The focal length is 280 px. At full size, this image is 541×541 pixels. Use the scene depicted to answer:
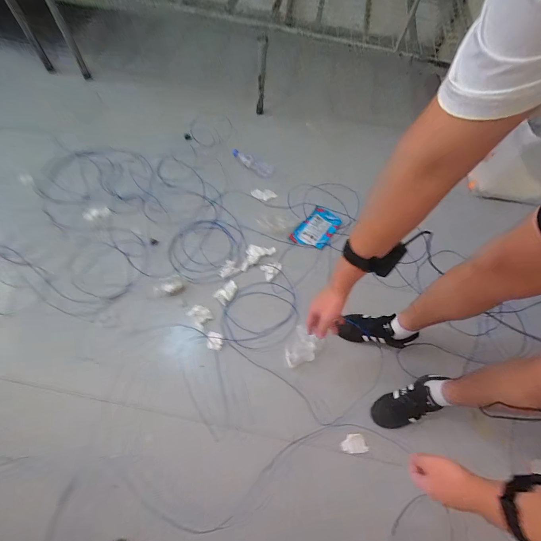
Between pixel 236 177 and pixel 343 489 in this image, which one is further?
pixel 236 177

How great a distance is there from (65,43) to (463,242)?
8.219 feet

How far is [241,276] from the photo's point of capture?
110.7 cm

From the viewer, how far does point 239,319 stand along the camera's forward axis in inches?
40.61

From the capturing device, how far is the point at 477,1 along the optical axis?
1549 millimetres

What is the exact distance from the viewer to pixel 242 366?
963 mm

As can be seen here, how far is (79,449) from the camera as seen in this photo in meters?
0.831

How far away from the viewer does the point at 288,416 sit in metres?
0.899

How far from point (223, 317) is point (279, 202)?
602 mm

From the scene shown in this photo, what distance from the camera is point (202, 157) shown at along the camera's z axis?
4.616 ft

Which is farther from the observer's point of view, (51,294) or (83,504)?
(51,294)

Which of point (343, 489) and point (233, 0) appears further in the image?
point (233, 0)

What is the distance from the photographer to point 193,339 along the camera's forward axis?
95.5 centimetres

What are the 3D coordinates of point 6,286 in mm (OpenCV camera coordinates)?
(-990, 59, 1035)

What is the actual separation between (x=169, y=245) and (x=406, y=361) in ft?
3.440

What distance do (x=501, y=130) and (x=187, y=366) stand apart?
0.947 meters

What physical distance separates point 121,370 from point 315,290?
715 millimetres

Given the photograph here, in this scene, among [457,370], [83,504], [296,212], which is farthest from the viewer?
[296,212]

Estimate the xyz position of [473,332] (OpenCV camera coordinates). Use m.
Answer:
(0.778, 0.238, 1.058)

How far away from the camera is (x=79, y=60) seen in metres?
1.761

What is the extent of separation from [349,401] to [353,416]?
4.7 centimetres

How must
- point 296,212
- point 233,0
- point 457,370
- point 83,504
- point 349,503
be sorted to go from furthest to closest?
point 233,0, point 296,212, point 457,370, point 349,503, point 83,504

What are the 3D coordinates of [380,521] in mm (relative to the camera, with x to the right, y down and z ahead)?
(329, 749, 825)
